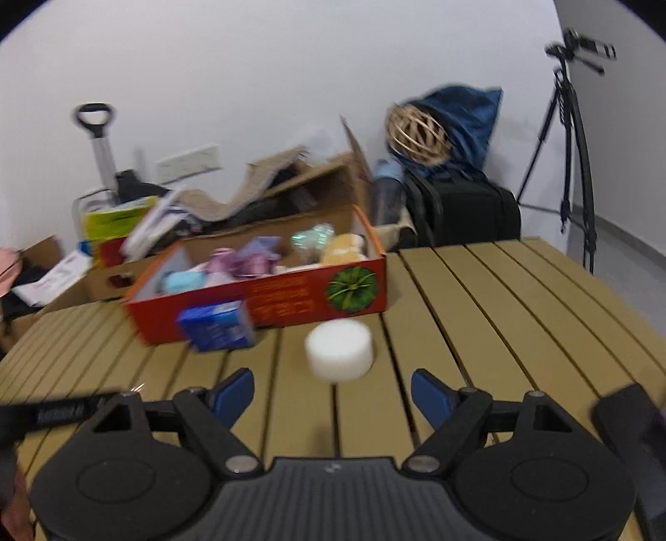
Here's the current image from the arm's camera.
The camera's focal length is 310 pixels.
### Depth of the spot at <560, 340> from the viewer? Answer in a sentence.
Looking through the camera, the spot at <560, 340> is about 26.2 centimetres away.

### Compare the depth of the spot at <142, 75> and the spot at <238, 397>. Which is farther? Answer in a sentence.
Out of the spot at <142, 75> and the spot at <238, 397>, the one further from the camera is the spot at <142, 75>.

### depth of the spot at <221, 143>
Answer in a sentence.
The z-distance from the camera to the spot at <221, 143> is 90.2 centimetres.

